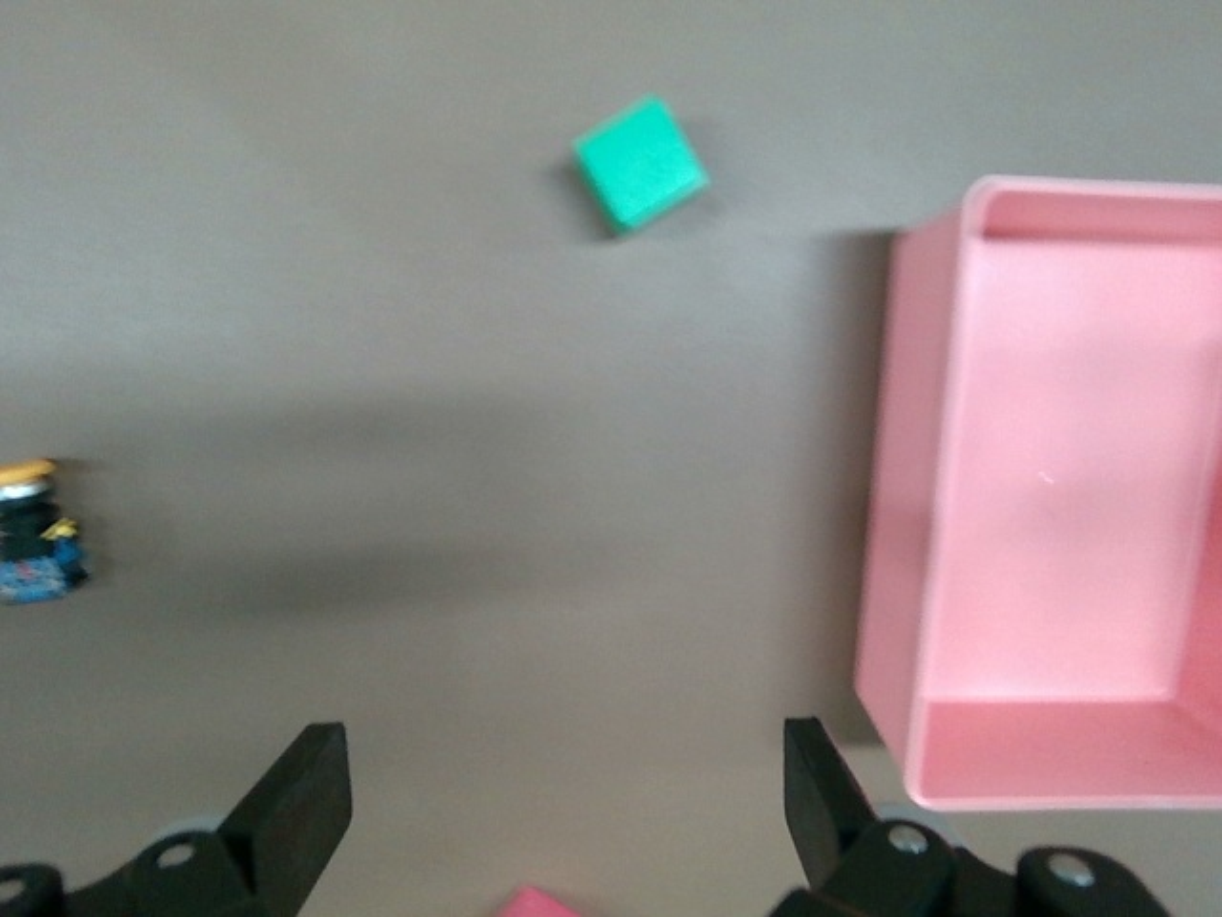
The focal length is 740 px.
Suppose a sheet of paper hides the photo's left half. Would most of the glossy pink plastic bin at <1041, 648> be hidden? Format: JSON
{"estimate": "no"}

If the glossy pink plastic bin at <1041, 648> swapped spots with whatever lies at the centre of the frame, would the centre item head left or right? Format: JSON
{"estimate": "right"}

